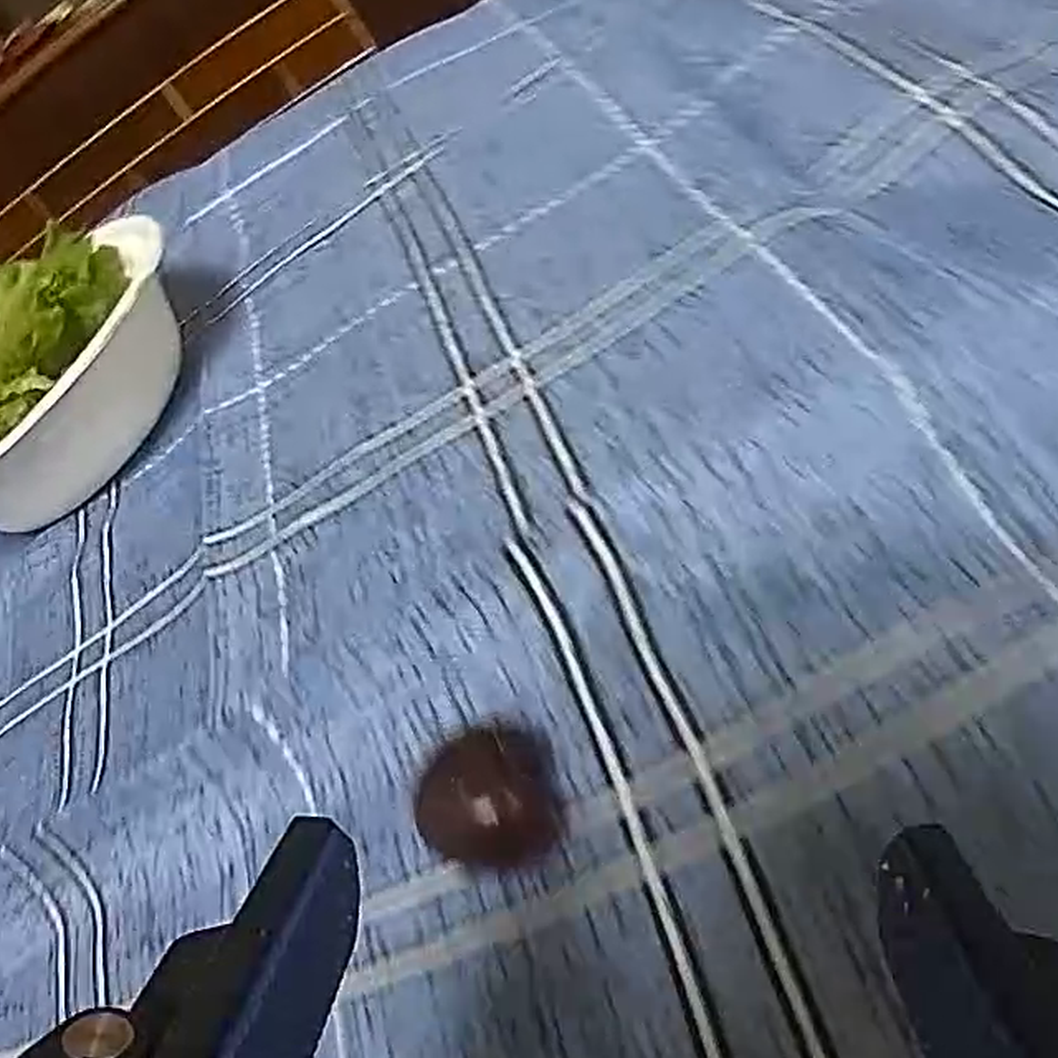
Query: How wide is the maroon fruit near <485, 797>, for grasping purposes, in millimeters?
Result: Looks like 28 millimeters.
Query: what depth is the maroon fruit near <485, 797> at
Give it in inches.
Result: Maybe 7.0 inches.
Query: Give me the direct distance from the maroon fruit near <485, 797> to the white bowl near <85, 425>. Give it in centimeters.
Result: Close to 23.2 centimeters.
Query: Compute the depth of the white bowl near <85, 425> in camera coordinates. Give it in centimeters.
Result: It's about 31.8 centimeters away.
